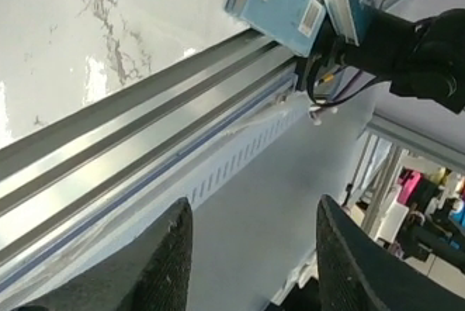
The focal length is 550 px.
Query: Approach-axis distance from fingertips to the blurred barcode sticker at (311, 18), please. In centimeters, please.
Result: ~26.8 cm
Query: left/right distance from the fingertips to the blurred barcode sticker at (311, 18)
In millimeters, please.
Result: right by 45 mm
